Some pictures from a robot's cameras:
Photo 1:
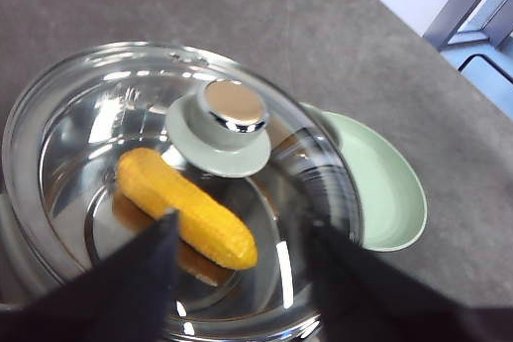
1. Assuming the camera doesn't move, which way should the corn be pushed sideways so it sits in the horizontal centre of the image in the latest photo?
right
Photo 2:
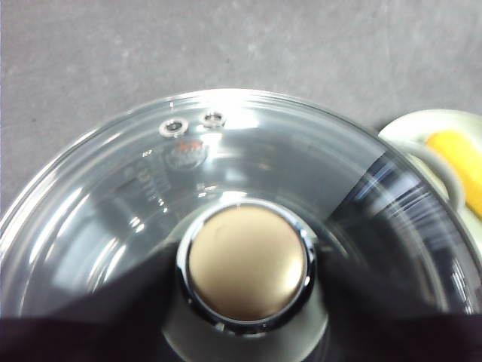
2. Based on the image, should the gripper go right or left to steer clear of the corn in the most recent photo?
left
